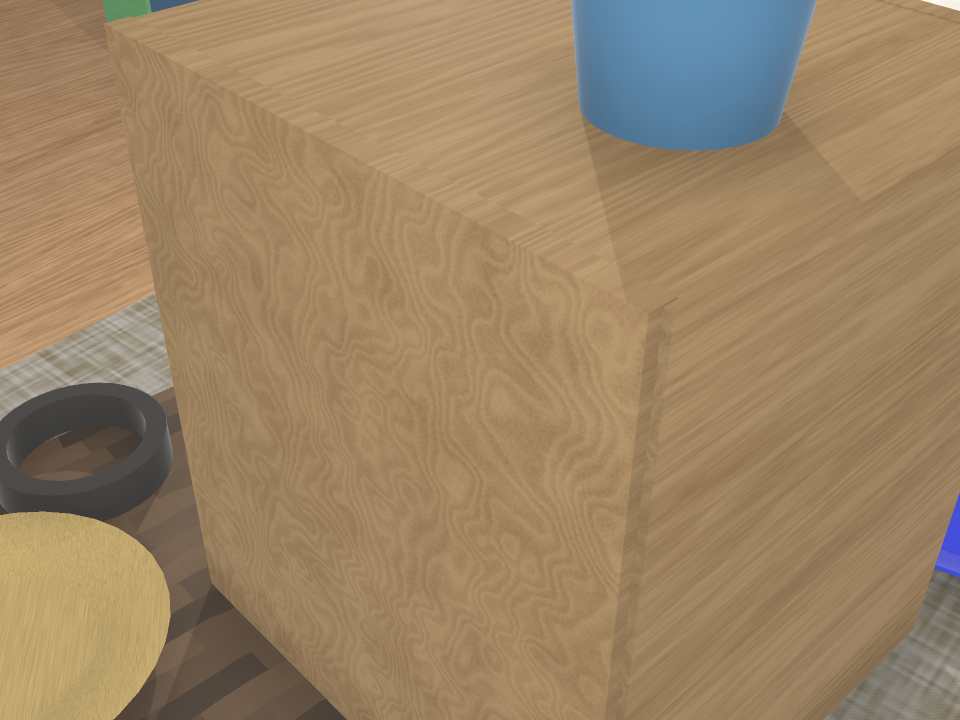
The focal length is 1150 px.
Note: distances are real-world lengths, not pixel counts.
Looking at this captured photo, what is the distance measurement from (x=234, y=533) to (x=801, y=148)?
322mm

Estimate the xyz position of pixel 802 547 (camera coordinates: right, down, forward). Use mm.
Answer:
(113, 66, 404)

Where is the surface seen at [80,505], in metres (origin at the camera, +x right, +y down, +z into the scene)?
(-0.215, 0.078, 0.620)

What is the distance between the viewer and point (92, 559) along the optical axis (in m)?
0.593

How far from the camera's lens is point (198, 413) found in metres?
0.510

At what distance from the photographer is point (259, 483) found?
1.608ft

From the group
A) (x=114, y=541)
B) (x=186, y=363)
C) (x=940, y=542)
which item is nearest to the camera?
(x=186, y=363)

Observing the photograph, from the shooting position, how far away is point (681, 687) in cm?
38.2

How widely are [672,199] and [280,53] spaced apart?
161mm

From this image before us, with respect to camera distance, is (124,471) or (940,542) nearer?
(940,542)

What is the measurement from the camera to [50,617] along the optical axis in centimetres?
57.1

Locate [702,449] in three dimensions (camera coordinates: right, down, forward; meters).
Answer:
(0.060, 0.024, 0.313)

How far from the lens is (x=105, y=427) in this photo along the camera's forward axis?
27.41 inches

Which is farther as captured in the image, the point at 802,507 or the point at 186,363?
the point at 186,363

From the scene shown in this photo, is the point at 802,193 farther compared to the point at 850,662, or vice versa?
the point at 850,662

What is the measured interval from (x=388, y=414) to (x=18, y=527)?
1.050 feet

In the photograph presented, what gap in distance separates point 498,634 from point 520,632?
0.014 m

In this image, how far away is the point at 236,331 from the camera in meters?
0.444

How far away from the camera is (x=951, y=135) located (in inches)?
13.71

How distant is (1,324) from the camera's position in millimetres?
1913

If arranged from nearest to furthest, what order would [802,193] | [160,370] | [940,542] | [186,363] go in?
[802,193]
[186,363]
[940,542]
[160,370]

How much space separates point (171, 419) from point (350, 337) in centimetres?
35.8

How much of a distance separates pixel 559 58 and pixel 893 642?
0.335 metres
